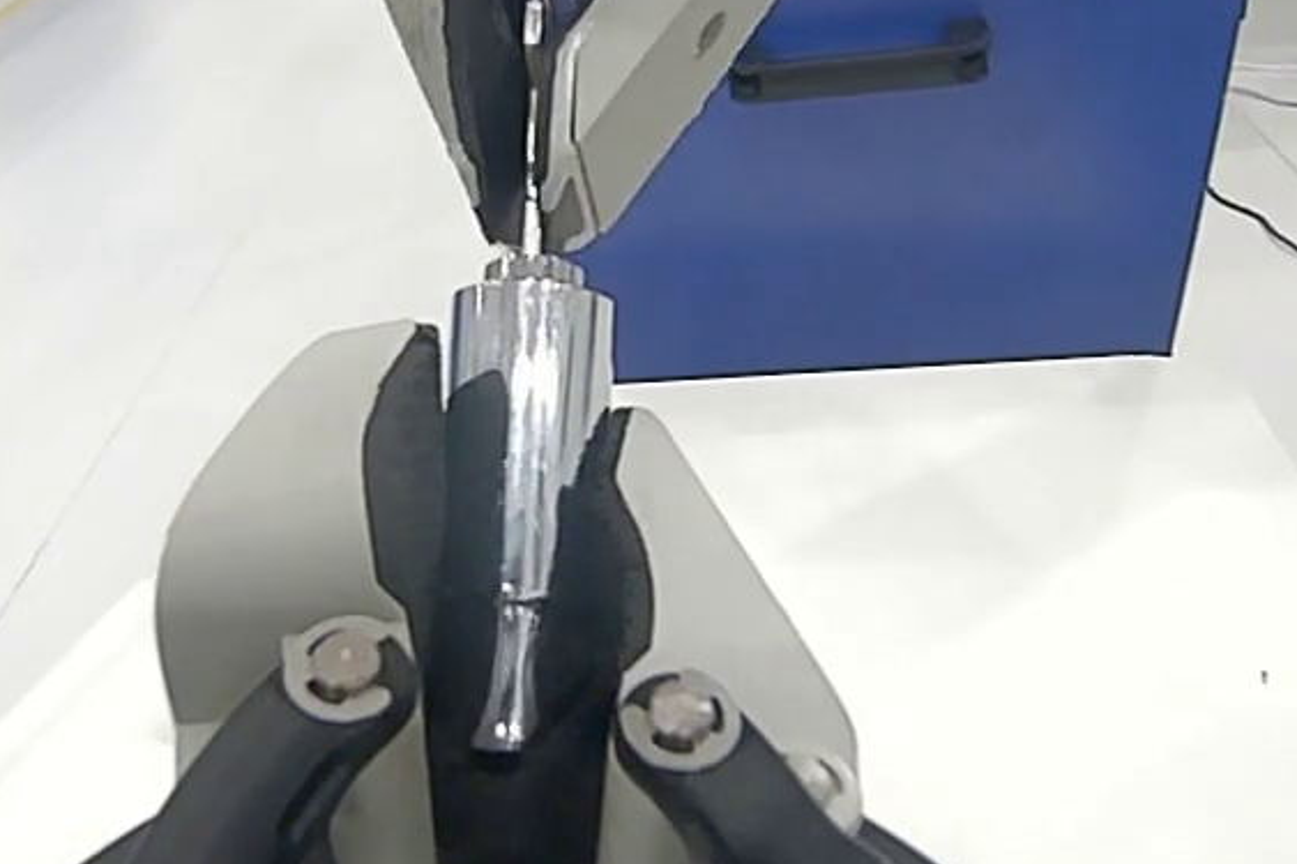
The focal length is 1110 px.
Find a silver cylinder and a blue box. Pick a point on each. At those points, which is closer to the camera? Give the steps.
Silver cylinder: pixel (524, 323), depth: about 12.0 cm
Blue box: pixel (964, 137), depth: about 63.6 cm
Depths: 12.0 < 63.6
Answer: silver cylinder
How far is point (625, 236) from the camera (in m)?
0.707
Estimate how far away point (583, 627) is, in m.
0.108
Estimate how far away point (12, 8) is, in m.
4.322
